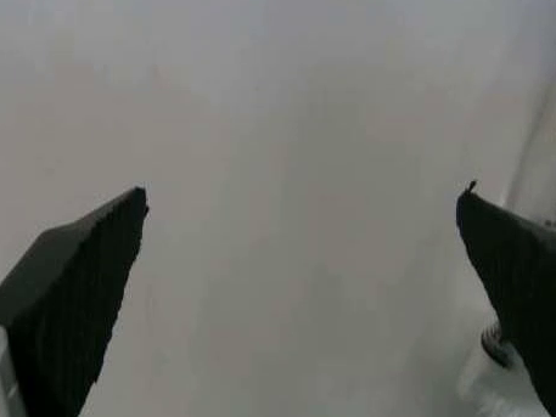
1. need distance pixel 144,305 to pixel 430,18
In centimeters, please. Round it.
They're about 32 cm apart.
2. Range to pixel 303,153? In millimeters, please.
347 mm, roughly.
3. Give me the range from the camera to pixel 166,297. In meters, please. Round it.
About 0.37 m.
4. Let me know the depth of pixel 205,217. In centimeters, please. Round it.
36 cm or so.
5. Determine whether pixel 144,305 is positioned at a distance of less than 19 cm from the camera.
nope
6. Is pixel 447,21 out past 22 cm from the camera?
yep
